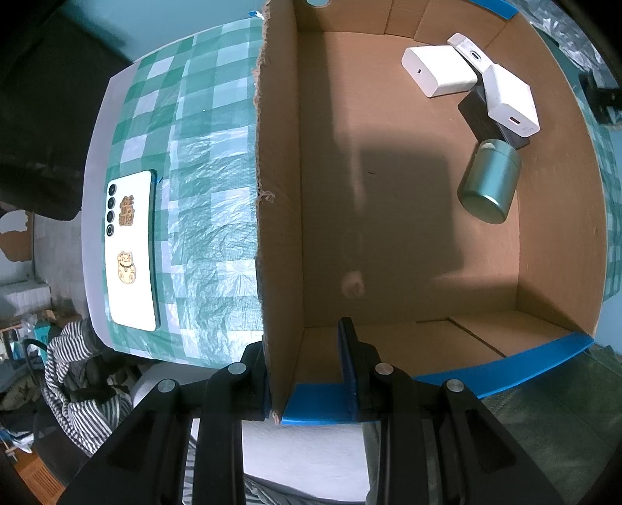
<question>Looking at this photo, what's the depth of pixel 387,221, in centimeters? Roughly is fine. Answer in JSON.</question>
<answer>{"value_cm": 18}</answer>
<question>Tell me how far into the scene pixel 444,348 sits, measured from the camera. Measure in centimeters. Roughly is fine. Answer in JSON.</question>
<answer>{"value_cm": 13}</answer>
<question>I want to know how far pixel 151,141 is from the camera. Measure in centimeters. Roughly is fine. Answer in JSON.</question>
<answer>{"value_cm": 19}</answer>
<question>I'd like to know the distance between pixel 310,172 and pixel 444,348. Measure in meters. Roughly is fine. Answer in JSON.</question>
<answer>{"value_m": 0.16}</answer>
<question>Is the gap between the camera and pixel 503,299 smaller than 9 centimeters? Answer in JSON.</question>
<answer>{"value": false}</answer>
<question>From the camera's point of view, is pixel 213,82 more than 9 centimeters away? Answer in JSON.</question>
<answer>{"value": true}</answer>
